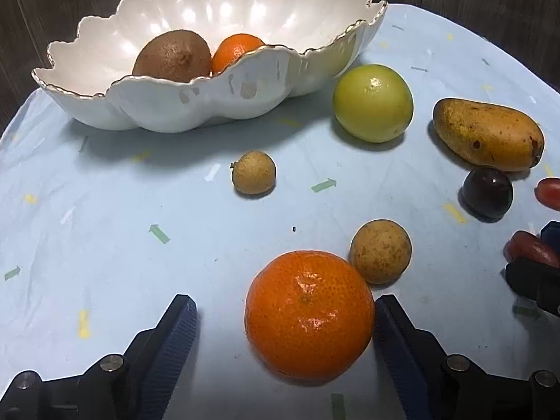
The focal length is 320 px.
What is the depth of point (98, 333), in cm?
12.1
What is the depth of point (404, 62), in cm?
25.8
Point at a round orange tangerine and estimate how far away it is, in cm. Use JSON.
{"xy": [310, 315], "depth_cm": 9.2}
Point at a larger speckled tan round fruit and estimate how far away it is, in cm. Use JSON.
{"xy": [381, 251], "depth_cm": 12.0}
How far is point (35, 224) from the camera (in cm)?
16.1
